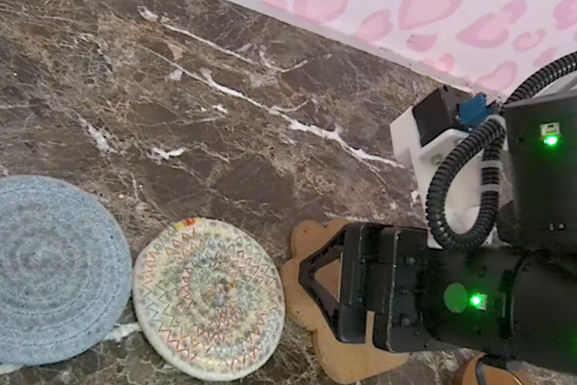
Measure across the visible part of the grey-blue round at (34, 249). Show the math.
Physical span ≈ 10.6 cm
Endpoints: (6, 364), (53, 178)
Span in pixels = √((53 - 6)² + (364 - 178)²) = 192 px
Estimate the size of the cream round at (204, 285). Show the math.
Physical span ≈ 10.4 cm
Endpoints: (190, 219), (226, 381)
Span in pixels = √((226 - 190)² + (381 - 219)²) = 166 px
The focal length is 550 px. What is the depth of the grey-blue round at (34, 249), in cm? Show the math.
Distance = focal length × physical span / span in pixels = 550 × 10.6 / 192 = 30.4 cm
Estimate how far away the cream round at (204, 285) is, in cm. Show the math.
Distance = focal length × physical span / span in pixels = 550 × 10.4 / 166 = 34.5 cm
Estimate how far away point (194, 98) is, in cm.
43.4
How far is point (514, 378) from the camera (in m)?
0.485
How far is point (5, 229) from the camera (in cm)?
30.8
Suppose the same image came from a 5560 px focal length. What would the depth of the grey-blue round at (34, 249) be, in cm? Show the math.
Distance = focal length × physical span / span in pixels = 5560 × 10.6 / 192 = 307.0 cm
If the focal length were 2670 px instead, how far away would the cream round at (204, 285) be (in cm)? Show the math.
Distance = focal length × physical span / span in pixels = 2670 × 10.4 / 166 = 167.3 cm
